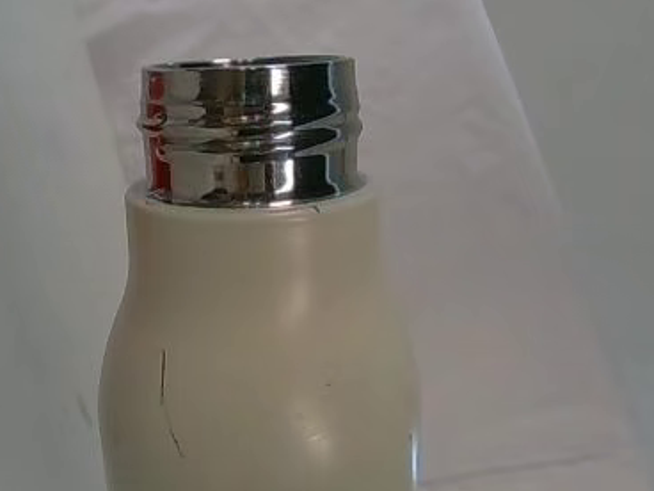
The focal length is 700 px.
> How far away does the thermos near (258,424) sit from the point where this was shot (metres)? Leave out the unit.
0.117
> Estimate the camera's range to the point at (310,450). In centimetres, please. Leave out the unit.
12.0
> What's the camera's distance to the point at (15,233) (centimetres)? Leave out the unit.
34.7
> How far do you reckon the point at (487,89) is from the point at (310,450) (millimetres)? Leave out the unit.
499
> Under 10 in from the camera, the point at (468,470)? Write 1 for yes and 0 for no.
0
